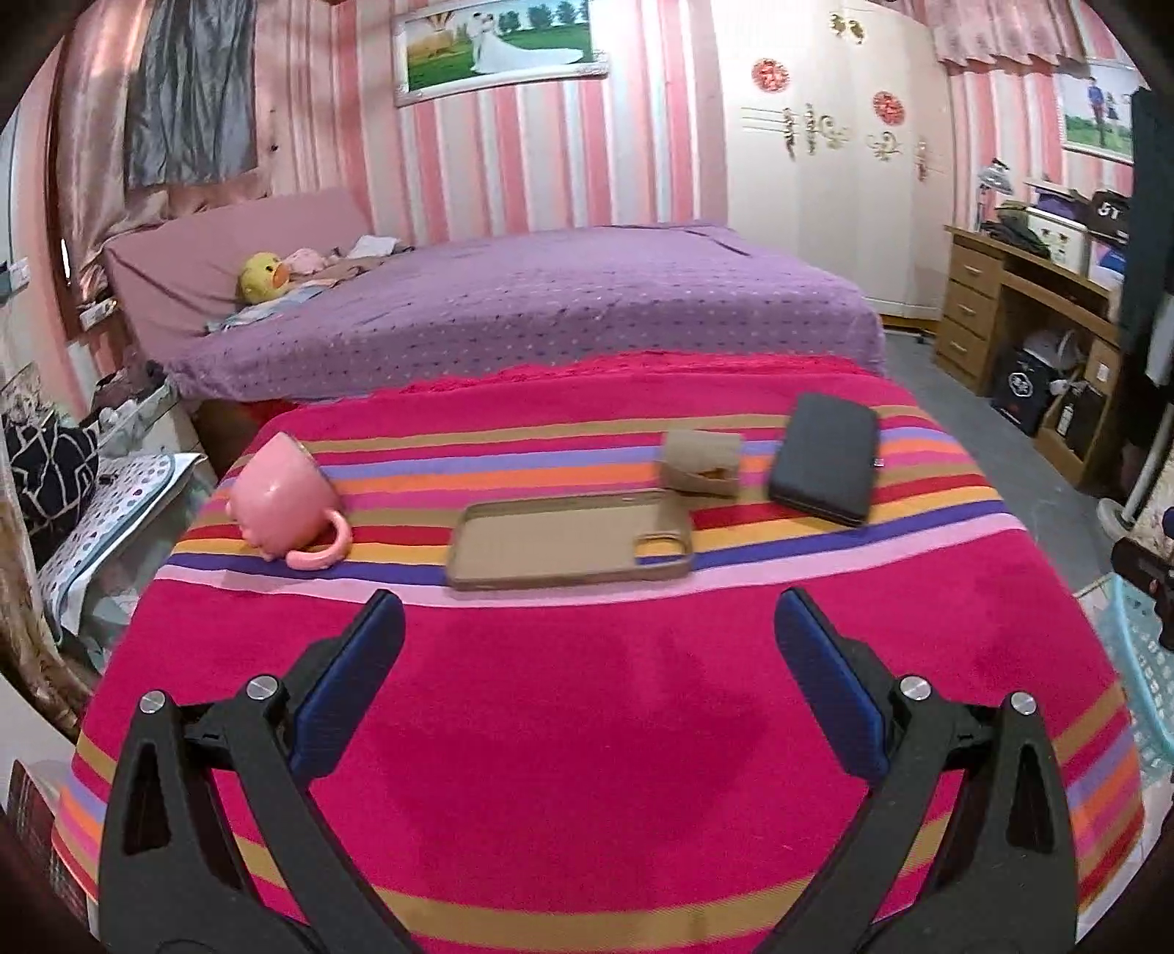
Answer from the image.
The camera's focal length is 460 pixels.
Question: In this picture, how far from the camera is the pink mug?
Answer: 25 centimeters

Question: How far would I have to move to get from the striped pink blanket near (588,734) to the crumpled brown paper cup near (701,463) in a straight line?
Answer: 18 centimeters

Question: Which is nearer to the camera, would you say: the yellow duck toy or the crumpled brown paper cup?
Answer: The crumpled brown paper cup

Question: Does the tan phone case or the purple cover sit farther from the camera?
Answer: The purple cover

Question: Would you mind estimating how wide the crumpled brown paper cup is?
Answer: 5 centimeters

